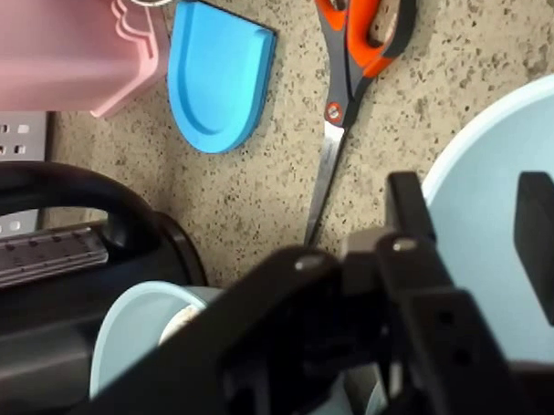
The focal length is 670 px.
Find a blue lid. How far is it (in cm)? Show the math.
Position in the image: (220, 46)
Edge pixels: (202, 150), (228, 12)
Apparent size = sqrt((228 - 202)**2 + (150 - 12)**2) = 140 px
Physical size ~ 10.1 cm
Distance from the camera = focal length * physical size / apparent size = 670 * 10.1 / 140 = 48.3 cm
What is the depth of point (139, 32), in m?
0.53
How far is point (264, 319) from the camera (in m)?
0.10
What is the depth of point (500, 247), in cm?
30.1
